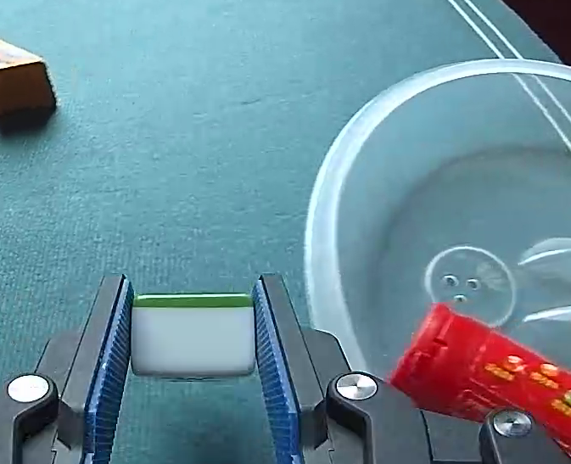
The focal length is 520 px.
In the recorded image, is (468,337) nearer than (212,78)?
Yes

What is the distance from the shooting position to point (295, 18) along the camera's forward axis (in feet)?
1.03

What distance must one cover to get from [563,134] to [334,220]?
0.16 m

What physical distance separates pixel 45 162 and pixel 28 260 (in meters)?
0.06

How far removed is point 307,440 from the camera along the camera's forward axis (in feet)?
0.26

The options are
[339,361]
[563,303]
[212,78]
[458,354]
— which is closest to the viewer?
[339,361]

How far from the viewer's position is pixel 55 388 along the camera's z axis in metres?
0.08

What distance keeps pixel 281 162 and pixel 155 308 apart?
13.0cm

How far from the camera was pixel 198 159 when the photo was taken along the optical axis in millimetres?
232

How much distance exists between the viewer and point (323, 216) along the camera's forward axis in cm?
17.2

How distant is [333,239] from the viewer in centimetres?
16.6

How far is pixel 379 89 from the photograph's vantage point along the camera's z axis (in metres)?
0.27

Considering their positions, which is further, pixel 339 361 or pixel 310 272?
pixel 310 272

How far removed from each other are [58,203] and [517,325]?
0.20 metres

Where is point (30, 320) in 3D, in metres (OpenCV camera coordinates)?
(-0.094, 0.036, 0.178)

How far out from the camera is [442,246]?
206 millimetres

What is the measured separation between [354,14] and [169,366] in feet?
0.91

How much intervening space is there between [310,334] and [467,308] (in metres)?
0.10

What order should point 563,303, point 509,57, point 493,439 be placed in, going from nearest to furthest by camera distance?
point 493,439
point 563,303
point 509,57

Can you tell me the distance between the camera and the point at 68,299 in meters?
0.18

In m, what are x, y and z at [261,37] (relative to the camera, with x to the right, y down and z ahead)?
(-0.012, -0.115, 0.298)

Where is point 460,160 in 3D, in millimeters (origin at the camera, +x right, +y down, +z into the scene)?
(83, -31, 236)

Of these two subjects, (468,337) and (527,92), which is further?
(527,92)
